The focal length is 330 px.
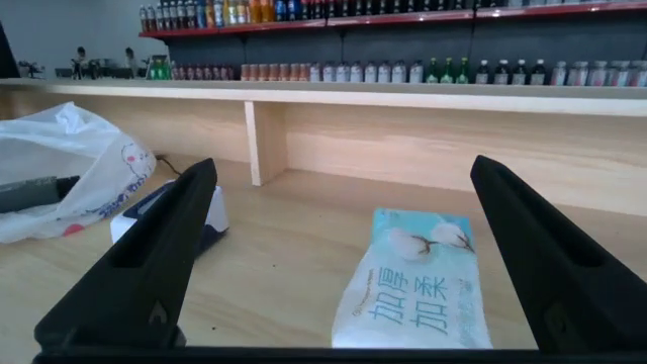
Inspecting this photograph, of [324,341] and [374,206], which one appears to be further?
[374,206]

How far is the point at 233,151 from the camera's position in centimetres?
69.0

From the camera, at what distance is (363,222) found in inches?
17.68

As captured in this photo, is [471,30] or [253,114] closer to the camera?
[253,114]

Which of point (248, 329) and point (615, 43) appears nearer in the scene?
point (248, 329)

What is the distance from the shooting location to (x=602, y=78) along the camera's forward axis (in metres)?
1.353

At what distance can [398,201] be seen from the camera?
0.497 m

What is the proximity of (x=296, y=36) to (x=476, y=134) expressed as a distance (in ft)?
6.198

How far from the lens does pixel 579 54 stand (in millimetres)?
1517

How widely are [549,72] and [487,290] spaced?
1.700 metres

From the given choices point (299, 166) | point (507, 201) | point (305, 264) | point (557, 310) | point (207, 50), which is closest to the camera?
point (557, 310)

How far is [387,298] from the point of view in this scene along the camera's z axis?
248mm

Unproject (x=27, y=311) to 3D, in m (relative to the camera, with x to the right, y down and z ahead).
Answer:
(-0.289, 0.126, 0.327)

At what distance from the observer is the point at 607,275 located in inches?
2.87

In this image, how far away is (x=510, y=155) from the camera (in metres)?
0.468

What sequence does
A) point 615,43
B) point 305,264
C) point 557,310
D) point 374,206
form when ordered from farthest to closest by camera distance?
1. point 615,43
2. point 374,206
3. point 305,264
4. point 557,310

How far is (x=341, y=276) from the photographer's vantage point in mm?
354

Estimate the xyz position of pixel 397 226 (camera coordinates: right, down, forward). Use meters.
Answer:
(0.078, 0.045, 0.340)

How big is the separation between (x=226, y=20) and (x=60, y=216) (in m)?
1.957

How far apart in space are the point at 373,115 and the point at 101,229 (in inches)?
16.97

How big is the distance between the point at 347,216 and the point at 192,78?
2155 mm

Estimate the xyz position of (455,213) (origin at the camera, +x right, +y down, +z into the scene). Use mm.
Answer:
(184, 42, 457)

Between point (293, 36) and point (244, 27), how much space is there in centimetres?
31.2
